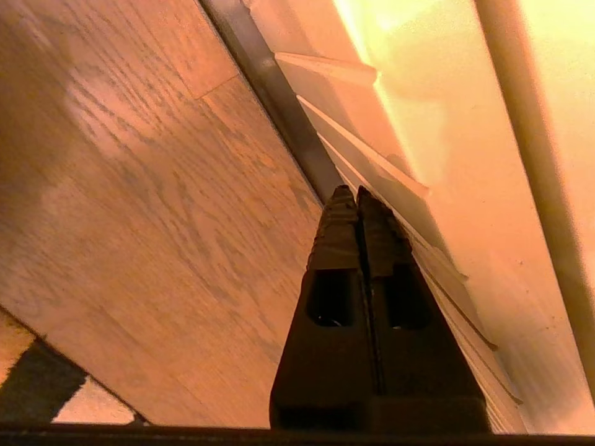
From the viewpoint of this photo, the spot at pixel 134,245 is 53.6 centimetres away.
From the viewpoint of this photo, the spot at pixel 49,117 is 45.7 centimetres away.
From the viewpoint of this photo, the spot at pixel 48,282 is 54.0 centimetres away.
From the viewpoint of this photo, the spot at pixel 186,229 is 53.8 centimetres away.
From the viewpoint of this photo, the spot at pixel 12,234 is 50.7 centimetres away.
